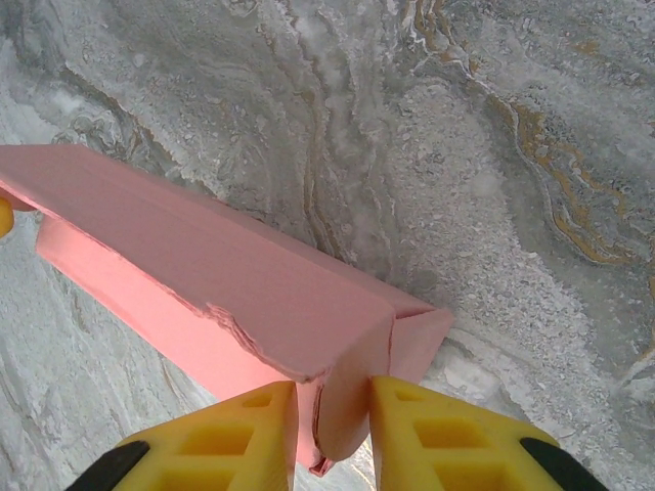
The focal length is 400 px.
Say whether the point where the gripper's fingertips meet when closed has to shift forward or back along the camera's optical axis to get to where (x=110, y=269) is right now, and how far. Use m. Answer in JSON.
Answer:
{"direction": "forward", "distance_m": 0.050}

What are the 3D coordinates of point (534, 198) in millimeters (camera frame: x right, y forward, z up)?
(95, 184, 22)

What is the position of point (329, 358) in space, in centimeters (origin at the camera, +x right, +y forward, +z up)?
(0.0, 8.2, -2.3)

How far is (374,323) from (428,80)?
15.9cm

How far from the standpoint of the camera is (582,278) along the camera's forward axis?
174 millimetres

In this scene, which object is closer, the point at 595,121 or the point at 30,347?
the point at 595,121

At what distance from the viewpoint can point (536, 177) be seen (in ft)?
0.603

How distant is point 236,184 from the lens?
251 millimetres

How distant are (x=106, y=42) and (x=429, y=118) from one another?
0.874 ft

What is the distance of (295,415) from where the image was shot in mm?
87

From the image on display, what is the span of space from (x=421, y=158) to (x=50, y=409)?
1.076 ft

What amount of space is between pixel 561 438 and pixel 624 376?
37 millimetres

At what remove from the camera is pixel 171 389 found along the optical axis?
259 mm

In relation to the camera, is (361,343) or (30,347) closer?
(361,343)

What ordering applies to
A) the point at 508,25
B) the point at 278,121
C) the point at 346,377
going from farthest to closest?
the point at 278,121, the point at 508,25, the point at 346,377

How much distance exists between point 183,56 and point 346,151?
0.147 meters

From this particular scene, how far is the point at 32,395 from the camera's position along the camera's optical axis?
314mm

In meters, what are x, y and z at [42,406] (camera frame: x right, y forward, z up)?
(-0.223, 0.308, -0.125)

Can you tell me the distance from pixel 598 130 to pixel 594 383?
11.0 centimetres

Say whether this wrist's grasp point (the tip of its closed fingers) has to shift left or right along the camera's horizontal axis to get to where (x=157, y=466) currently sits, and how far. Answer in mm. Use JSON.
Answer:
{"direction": "left", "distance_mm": 26}

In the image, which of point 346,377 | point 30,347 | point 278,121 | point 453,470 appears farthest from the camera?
point 30,347

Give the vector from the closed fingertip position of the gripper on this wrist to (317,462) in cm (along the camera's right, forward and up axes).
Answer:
(-0.4, 0.3, -1.7)

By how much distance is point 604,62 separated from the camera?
0.579ft

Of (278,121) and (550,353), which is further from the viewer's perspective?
(278,121)

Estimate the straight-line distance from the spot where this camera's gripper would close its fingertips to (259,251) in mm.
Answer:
47

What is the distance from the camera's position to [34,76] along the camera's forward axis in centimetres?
34.5

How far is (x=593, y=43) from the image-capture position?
17.9cm
